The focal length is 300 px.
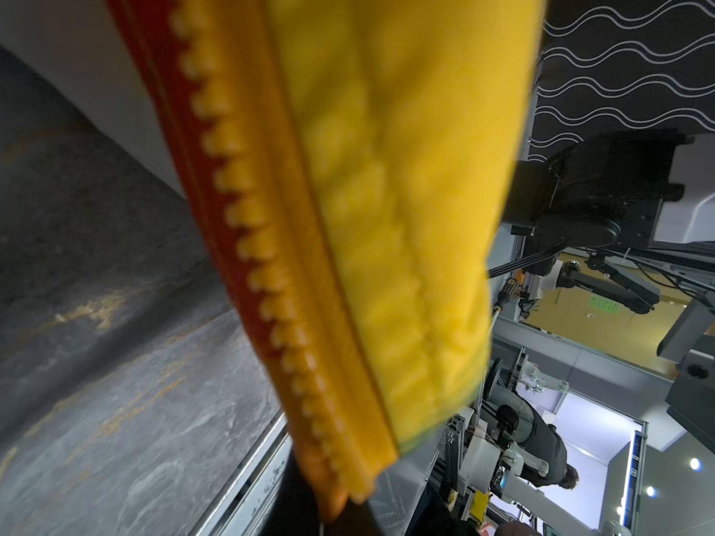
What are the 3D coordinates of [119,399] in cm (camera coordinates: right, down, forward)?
(-8.3, 4.3, 9.8)

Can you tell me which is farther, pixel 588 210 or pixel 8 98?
pixel 588 210

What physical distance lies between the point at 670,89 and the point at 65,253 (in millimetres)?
666

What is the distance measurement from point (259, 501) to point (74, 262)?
172 millimetres

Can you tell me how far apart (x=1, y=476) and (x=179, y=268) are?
0.233 ft

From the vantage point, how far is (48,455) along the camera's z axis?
0.084 m

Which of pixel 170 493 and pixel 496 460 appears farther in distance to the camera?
pixel 496 460

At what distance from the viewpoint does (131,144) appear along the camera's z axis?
0.079 metres

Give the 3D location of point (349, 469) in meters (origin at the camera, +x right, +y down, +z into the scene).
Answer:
(-0.002, 0.040, 0.065)

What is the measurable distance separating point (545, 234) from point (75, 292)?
0.337 m

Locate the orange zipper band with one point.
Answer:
(274,259)

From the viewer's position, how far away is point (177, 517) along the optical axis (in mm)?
134

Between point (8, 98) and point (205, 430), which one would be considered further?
point (205, 430)

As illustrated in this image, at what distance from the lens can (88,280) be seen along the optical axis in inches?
3.17

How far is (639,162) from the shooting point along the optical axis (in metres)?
0.258

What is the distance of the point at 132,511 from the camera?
11.4cm

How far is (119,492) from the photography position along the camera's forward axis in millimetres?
107

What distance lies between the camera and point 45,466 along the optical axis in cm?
8.5
